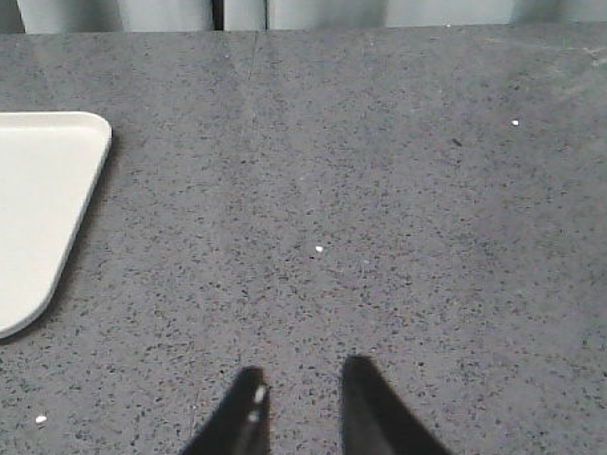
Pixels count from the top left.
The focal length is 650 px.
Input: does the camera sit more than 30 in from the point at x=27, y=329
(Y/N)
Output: N
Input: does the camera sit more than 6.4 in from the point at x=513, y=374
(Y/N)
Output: Y
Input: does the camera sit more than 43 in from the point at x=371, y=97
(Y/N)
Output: N
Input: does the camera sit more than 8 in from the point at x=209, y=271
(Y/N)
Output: Y
